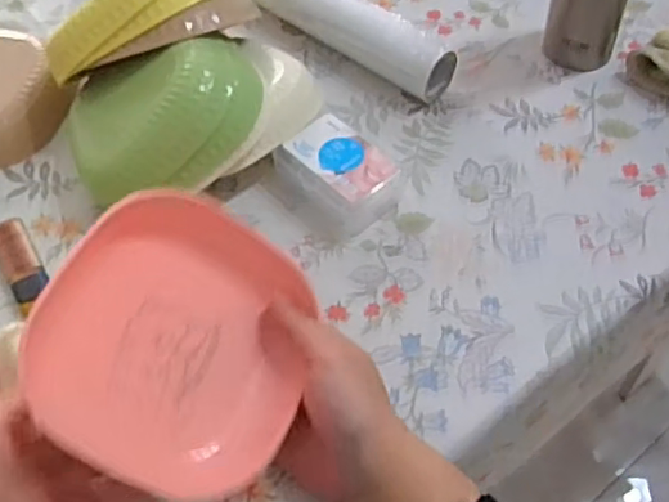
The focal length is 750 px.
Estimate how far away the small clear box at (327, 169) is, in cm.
55.8
